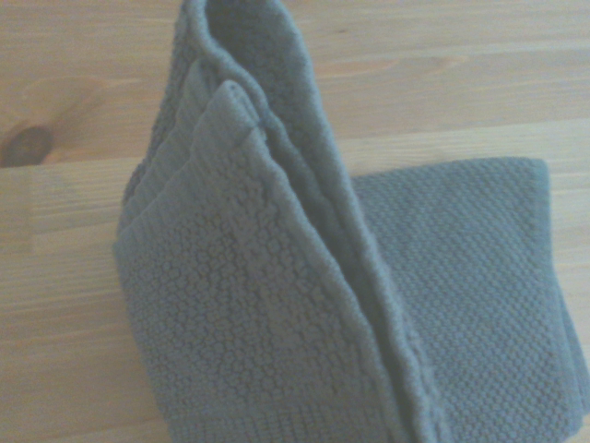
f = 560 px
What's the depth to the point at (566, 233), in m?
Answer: 0.341 metres.
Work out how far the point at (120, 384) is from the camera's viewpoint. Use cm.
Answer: 28.9 centimetres.
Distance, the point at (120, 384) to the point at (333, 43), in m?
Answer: 0.224 metres.
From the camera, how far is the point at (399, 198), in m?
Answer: 0.316 metres.
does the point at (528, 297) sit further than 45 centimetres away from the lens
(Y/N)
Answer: N.
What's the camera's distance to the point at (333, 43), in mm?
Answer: 330 millimetres.
